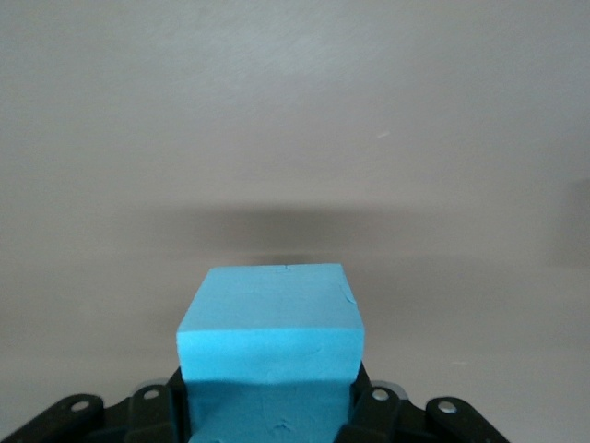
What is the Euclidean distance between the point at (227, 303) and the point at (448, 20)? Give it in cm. 21.4
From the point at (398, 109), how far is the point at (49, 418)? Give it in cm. 22.9
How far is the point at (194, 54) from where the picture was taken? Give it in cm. 21.7
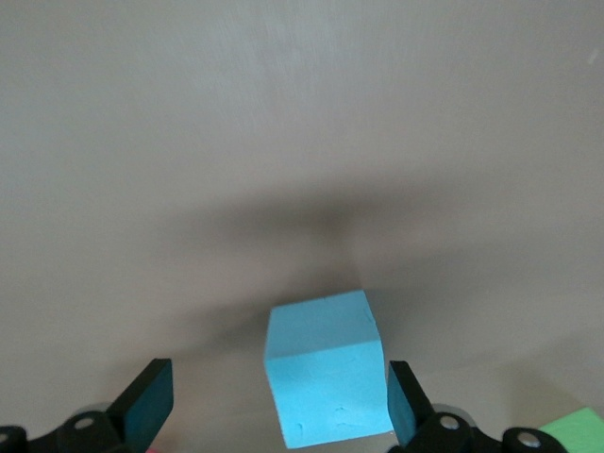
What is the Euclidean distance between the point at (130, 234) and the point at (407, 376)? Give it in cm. 18.4
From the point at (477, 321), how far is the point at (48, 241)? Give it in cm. 28.7
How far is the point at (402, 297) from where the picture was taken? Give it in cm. 24.2
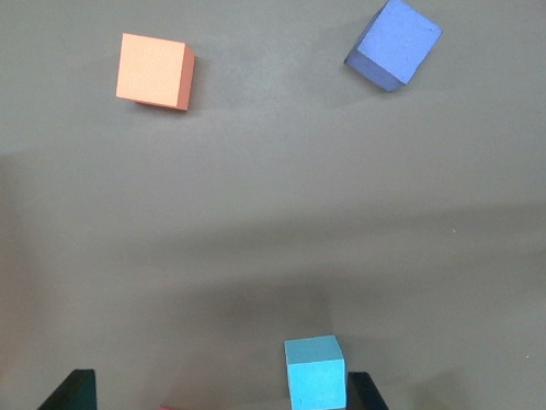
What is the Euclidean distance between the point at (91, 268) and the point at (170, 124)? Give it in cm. 19.5
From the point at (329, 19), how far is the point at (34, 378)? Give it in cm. 55.4
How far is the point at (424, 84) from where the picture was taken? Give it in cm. 47.7
